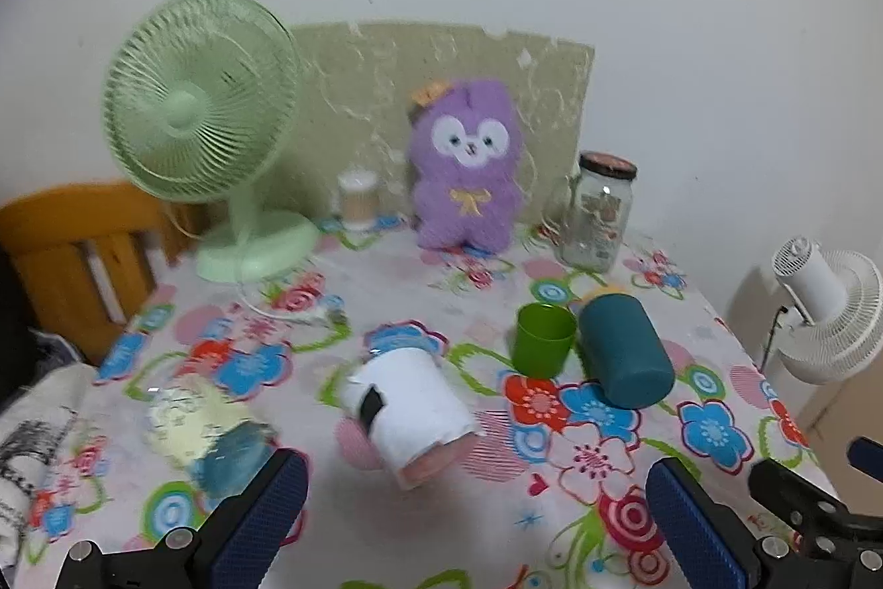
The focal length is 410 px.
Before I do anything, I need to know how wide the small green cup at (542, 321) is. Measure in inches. 1.9 in
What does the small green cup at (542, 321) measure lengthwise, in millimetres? 66 mm
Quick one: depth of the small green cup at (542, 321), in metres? 0.360 m
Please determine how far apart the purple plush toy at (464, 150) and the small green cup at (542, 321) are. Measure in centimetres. 23.4 cm
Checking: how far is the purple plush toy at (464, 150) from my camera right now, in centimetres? 44.6 cm
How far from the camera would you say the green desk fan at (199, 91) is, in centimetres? 24.4 cm
